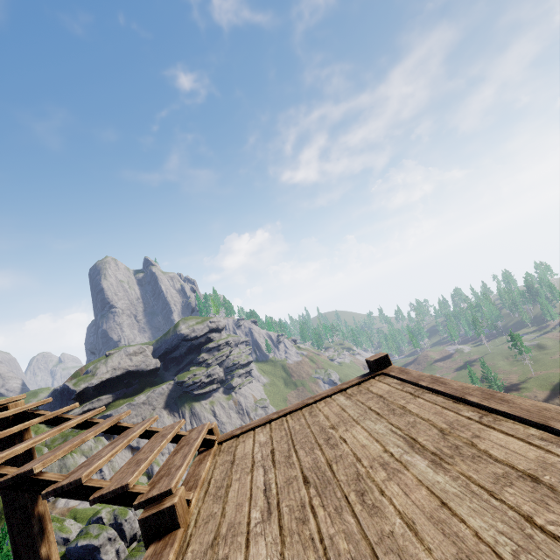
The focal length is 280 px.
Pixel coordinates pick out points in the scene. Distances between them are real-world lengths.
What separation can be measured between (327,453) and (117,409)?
80.1 metres

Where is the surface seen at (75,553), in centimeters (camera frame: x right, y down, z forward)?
(-2351, 3146, 3222)

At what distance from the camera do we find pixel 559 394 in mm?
62281

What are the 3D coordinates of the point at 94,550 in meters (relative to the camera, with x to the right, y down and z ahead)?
(-21.31, 31.04, 32.09)

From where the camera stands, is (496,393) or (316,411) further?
(316,411)

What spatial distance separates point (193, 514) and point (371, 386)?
8.81 feet

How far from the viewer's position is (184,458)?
9.93 feet

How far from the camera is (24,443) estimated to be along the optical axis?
2801mm

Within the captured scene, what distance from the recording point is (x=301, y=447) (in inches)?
119

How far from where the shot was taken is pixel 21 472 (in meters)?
2.37

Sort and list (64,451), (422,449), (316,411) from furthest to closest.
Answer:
1. (316,411)
2. (64,451)
3. (422,449)

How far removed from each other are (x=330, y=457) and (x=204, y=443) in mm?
2103

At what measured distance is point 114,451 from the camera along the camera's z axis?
9.55ft

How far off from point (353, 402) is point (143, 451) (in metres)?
2.62

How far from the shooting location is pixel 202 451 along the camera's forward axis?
3.94m

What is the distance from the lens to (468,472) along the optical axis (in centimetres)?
179

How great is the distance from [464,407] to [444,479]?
3.25 ft

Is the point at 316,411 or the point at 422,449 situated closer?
the point at 422,449

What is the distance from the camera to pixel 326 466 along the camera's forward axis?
2.47m

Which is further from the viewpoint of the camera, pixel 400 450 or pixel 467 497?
pixel 400 450

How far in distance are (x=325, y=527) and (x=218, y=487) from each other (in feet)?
4.86

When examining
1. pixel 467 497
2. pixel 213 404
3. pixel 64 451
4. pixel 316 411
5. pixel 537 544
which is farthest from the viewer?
pixel 213 404

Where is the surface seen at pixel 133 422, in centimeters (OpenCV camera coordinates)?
(-3553, 3447, 6788)
